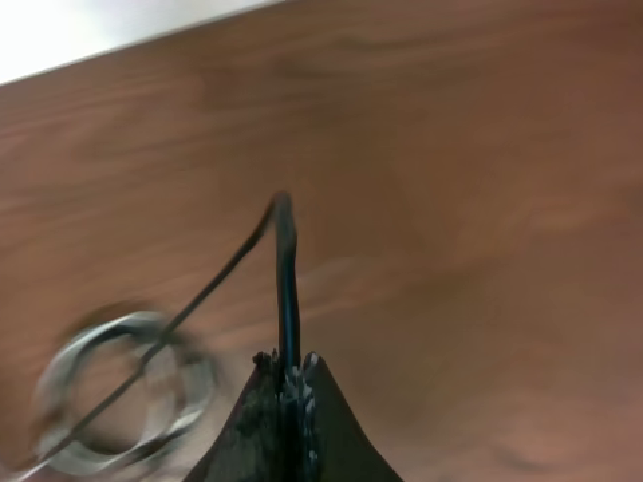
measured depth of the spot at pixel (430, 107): 498 mm
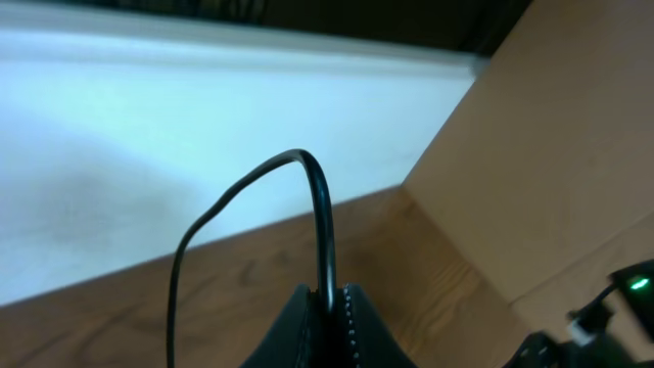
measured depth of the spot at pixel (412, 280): 729 mm
